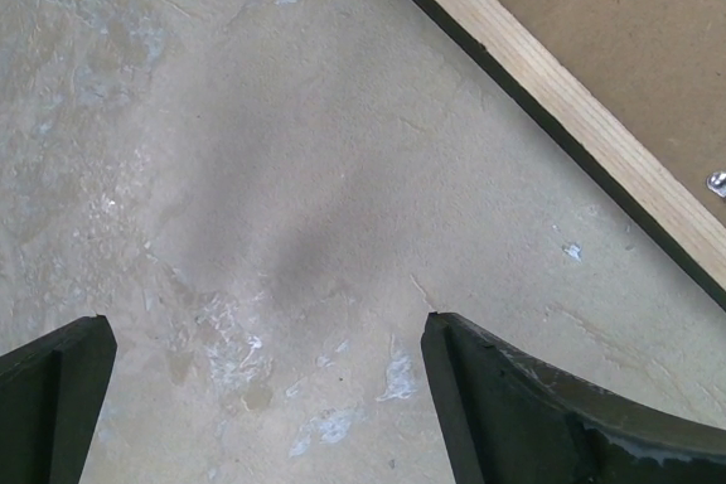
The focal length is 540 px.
### How far is the small metal clip displaced sideways from the gripper fingers in centimetres?
right 16.8

### how far sideways is the board at <669, 202> from the tool tip
(in centimetres)
right 14.1

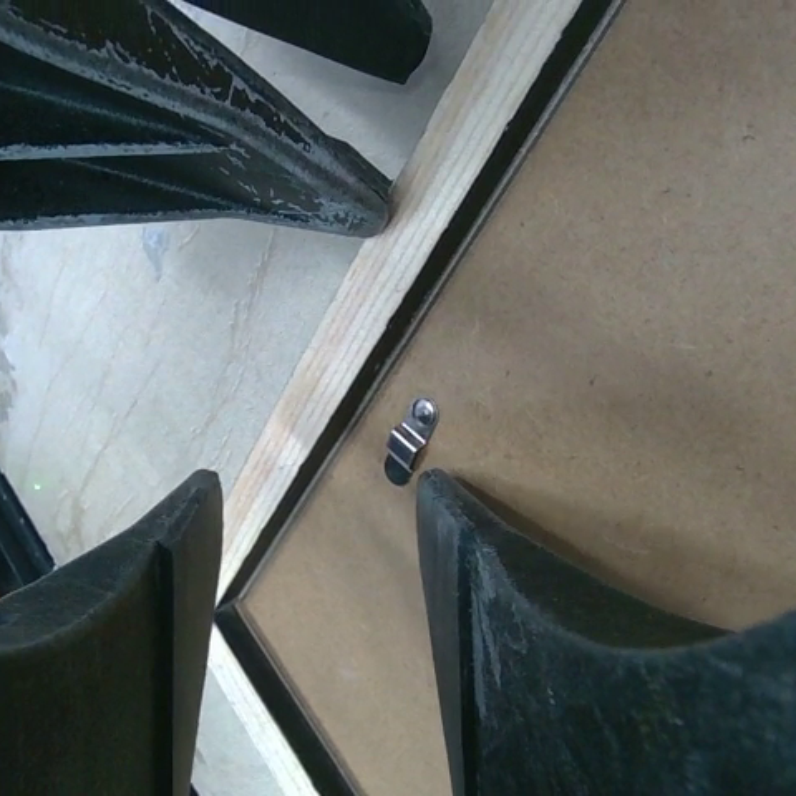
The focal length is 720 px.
### How far is the small metal clip displaced sideways from the gripper fingers in centimetres?
right 2.0

